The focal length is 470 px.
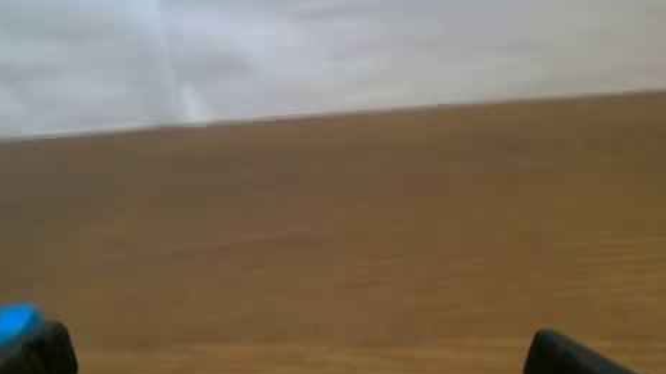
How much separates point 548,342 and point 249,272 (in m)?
0.317

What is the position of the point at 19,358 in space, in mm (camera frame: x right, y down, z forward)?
(-55, 30, 77)

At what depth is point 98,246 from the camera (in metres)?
0.429

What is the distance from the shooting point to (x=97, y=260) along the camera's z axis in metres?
0.411

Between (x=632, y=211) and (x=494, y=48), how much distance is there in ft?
0.871

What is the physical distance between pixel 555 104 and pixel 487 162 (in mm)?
177

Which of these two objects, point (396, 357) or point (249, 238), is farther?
point (249, 238)

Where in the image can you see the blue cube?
[15, 324]

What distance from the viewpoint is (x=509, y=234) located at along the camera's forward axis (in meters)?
0.408

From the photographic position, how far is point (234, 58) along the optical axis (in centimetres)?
60.5

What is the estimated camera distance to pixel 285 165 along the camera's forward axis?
538mm

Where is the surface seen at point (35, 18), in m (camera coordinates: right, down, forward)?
(-0.376, -0.214, 0.577)

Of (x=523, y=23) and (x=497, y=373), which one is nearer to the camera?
(x=497, y=373)

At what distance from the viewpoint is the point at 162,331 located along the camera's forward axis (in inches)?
13.24

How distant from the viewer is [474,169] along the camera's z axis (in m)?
0.501

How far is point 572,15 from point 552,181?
0.758ft

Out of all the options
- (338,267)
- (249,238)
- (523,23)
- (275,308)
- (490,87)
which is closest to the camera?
(275,308)

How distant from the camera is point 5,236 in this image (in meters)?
0.454
